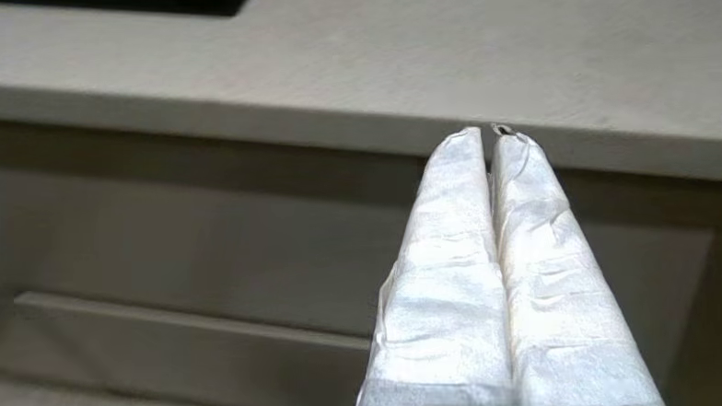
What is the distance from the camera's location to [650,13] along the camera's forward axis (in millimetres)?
413

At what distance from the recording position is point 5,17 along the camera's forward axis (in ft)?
1.855

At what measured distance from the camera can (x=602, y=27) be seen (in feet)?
1.350

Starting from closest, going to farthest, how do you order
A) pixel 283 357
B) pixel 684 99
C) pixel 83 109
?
pixel 684 99
pixel 83 109
pixel 283 357

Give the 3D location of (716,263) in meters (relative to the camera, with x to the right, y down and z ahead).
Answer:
(0.264, 0.046, 0.415)

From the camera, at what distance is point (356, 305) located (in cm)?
62.9

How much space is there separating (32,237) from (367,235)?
37.7 centimetres

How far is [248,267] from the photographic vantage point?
24.32 inches

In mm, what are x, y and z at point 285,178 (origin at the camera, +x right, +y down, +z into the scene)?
(-57, -20, 479)

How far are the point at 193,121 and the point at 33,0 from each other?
252 millimetres

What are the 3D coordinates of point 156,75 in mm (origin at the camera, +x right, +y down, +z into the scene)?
(-152, -97, 465)

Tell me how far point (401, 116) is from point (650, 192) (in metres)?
0.177

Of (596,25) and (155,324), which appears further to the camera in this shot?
(155,324)

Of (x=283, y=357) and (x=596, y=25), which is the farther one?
(x=283, y=357)

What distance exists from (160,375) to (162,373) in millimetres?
14

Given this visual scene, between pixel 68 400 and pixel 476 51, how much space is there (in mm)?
1093

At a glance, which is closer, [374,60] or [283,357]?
[374,60]

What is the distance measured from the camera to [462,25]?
0.441 meters

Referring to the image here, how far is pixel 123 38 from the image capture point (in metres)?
0.508

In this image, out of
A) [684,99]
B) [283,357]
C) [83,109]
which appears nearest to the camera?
[684,99]

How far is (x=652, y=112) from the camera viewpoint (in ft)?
1.147

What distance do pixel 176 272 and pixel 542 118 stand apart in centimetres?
44.6

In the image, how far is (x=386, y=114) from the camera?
39.2 cm
